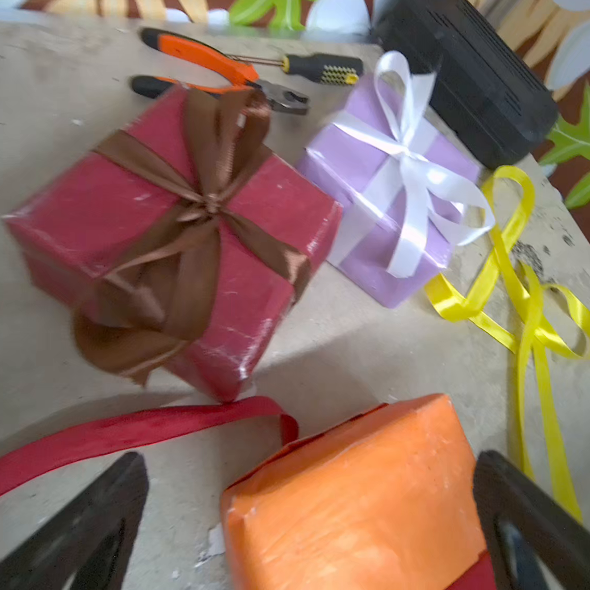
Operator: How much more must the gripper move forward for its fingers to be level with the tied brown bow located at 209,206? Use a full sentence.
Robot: In the pointing direction, the distance still to close between the jaws and the tied brown bow located at 209,206 is 123 millimeters.
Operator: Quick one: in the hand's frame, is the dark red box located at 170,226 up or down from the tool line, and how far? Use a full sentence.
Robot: The up/down move of the end effector in its own frame that lines it up with the dark red box located at 170,226 is 29 millimeters up.
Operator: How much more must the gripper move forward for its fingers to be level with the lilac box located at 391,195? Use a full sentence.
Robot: In the pointing direction, the distance still to close between the jaws and the lilac box located at 391,195 is 189 millimeters.
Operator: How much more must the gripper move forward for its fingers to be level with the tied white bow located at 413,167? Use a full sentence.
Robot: In the pointing direction, the distance still to close between the jaws and the tied white bow located at 413,167 is 209 millimeters.
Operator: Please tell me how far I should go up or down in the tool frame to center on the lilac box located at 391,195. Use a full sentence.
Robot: The up/down offset of the lilac box located at 391,195 from the tool axis, in the end effector's frame, is 23 millimeters up.
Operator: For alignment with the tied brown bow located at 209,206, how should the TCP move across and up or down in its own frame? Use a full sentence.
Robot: Aligning the claw with the tied brown bow located at 209,206 in the gripper's frame takes 58 millimeters to the left and 34 millimeters up.
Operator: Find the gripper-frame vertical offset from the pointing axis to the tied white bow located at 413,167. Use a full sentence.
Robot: In the tool frame, the vertical correction needed to align with the tied white bow located at 413,167 is 38 millimeters up.
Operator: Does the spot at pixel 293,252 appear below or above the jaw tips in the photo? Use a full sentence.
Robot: In the photo, the spot at pixel 293,252 is above the jaw tips.
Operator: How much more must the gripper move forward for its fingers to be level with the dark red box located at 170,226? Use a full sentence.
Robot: In the pointing direction, the distance still to close between the jaws and the dark red box located at 170,226 is 107 millimeters.
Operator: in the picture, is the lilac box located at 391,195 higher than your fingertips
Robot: Yep.
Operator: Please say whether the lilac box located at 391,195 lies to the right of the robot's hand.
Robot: Yep.
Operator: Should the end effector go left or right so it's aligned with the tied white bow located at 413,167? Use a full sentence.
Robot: In this image, the tied white bow located at 413,167 sits on the gripper's right.
